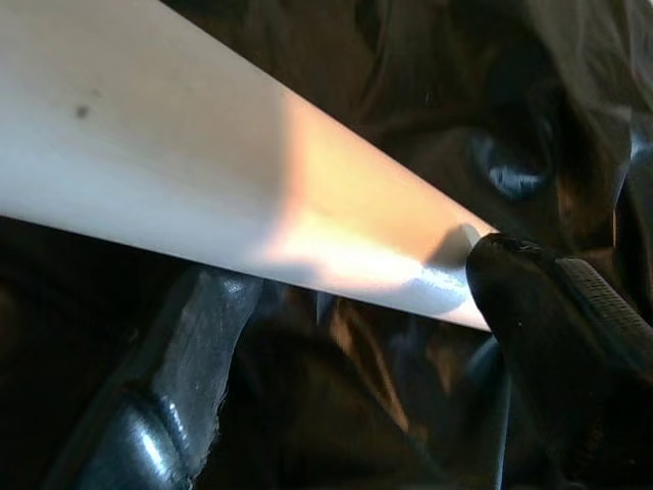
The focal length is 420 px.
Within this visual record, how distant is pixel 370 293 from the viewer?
95mm

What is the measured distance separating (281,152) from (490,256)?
0.164ft

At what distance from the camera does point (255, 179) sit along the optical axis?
2.50 inches

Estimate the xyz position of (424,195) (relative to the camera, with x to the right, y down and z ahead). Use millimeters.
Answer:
(22, -11, 95)

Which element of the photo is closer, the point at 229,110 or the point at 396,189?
the point at 229,110

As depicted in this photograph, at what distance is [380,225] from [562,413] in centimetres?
4.5

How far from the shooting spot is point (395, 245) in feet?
0.285

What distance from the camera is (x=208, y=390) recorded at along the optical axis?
6.9cm

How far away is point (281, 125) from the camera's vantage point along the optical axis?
67 mm

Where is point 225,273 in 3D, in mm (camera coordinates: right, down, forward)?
(-19, 5, 74)

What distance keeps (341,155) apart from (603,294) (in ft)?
0.162

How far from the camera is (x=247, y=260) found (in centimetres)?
7.3

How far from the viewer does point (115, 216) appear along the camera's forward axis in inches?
2.33

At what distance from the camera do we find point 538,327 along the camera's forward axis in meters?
0.071

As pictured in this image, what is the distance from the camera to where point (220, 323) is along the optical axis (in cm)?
7.2

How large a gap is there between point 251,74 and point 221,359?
49mm

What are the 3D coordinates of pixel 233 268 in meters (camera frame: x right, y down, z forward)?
(-0.018, 0.004, 0.075)

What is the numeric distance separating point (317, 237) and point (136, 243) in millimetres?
30

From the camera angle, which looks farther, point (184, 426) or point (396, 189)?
point (396, 189)

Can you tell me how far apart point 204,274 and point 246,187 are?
18 millimetres

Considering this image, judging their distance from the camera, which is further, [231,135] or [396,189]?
[396,189]
